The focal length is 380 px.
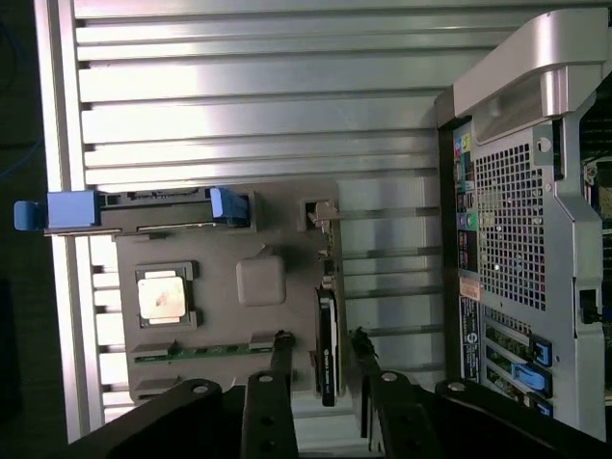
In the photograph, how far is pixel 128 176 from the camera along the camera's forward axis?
372 mm

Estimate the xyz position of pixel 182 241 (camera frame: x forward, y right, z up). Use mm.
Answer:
(365, -119, -12)

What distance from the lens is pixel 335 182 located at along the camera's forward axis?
14.69 inches

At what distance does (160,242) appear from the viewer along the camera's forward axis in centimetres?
36.4

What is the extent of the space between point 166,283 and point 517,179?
0.30 meters

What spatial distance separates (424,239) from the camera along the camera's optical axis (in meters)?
0.38

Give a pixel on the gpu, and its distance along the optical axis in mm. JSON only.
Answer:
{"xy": [327, 353], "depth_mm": 298}

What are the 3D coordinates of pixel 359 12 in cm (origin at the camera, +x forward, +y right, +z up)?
(37.2, 5.2, 21.4)

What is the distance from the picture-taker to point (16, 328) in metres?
1.20

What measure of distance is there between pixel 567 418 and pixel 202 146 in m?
0.36

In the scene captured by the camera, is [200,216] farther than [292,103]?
No

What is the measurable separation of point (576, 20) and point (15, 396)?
1608 mm

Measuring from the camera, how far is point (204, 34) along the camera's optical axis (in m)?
0.37

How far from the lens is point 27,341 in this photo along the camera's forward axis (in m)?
1.20

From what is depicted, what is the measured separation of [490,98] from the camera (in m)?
0.27

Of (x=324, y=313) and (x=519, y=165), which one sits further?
(x=324, y=313)

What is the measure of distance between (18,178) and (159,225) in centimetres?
125.9

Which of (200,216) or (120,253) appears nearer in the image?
(200,216)
